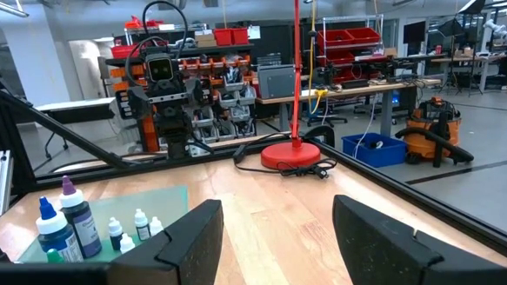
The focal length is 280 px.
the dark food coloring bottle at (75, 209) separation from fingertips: 35 centimetres
